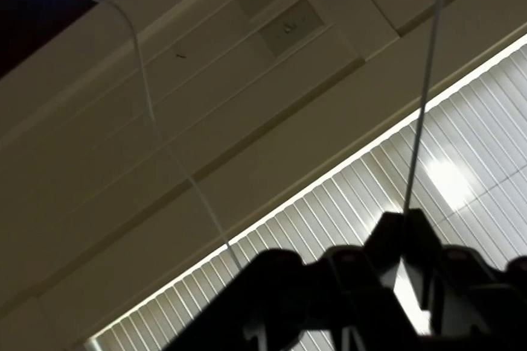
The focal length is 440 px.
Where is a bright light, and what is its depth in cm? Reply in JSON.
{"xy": [450, 181], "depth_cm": 79.0}
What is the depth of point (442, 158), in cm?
79.7
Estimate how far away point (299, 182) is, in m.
0.820
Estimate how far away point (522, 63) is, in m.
0.803
